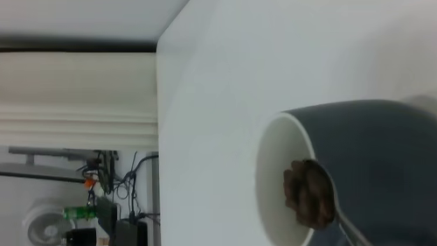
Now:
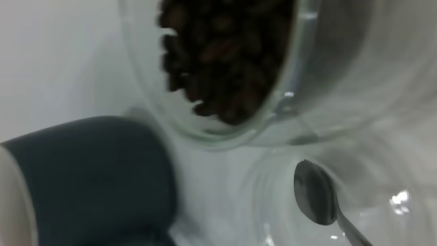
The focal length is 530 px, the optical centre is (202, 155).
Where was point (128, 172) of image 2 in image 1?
[417, 172]
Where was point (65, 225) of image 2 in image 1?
[345, 214]
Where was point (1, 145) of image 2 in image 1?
[288, 113]
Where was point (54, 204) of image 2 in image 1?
[341, 190]
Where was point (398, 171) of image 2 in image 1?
out of view
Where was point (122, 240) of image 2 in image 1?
[394, 242]
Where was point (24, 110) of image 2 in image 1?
[273, 65]
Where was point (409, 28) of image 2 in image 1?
out of view
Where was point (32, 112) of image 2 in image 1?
[282, 69]
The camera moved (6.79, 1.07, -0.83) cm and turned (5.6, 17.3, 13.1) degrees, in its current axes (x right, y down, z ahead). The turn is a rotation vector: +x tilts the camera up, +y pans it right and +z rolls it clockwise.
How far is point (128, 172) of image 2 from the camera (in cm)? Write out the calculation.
In image 1: (417, 172)
Lens distortion: small
With the camera's turn undone = (417, 172) rotated by (-5.6, -17.3, -13.1) degrees = (252, 193)
Parallax in x = 252 - 128 = 124 px
Pixels from centre = 252 - 202 = 50 px
Depth = (focal length * move right - pixels from centre * move ahead) / parallax = (530 * 6.79 - 50 * (-0.83)) / 124 = (3598.7 - (-41.5)) / 124 = 3640.2 / 124 = 29.4 cm
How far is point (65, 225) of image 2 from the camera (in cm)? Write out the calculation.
In image 1: (345, 214)
Lens distortion: small
With the camera's turn undone = (345, 214) rotated by (-5.6, -17.3, -13.1) degrees = (199, 249)
Parallax in x = 199 - 65 = 134 px
Pixels from centre = 199 - 202 = -3 px
Depth = (focal length * move right - pixels from centre * move ahead) / parallax = (530 * 6.79 - (-3) * (-0.83)) / 134 = (3598.7 - 2.49) / 134 = 3596.21 / 134 = 26.8 cm
